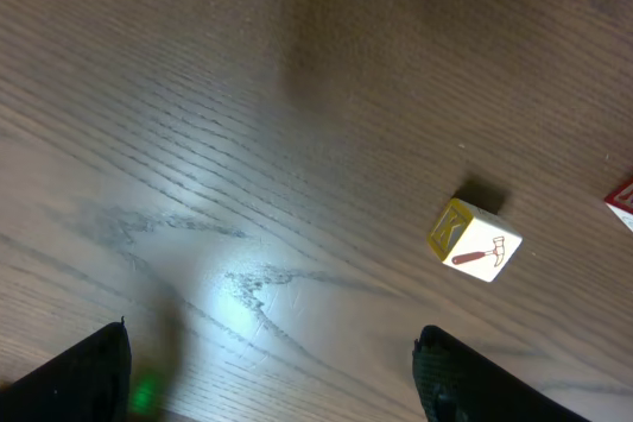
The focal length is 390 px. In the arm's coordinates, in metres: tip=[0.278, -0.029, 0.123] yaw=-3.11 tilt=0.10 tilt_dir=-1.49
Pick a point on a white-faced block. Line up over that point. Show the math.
White-faced block: pixel (474, 241)
Going straight down, the gripper lands at: (273, 184)
Offset right in the picture ≈ 0.104 m
Offset up in the picture ≈ -0.018 m
Picture right, in the arm's axes = (cos(yaw), sin(yaw)) = (cos(-3.11), sin(-3.11)) = (-1.000, -0.032)
Picture up, in the arm's axes = (-sin(yaw), cos(yaw)) = (0.032, -1.000)
Move = offset right * picture right + offset up * picture up = 0.104 * (-1.000, -0.032) + (-0.018) * (0.032, -1.000) = (-0.105, 0.015) m
Target = tip + move = (0.278, -0.029) + (-0.105, 0.015) = (0.173, -0.014) m
Length of the move = sqrt((-0.105)^2 + 0.015^2) = 0.106 m
Lined up already (within 0.02 m)? 0.106 >= 0.02, so no
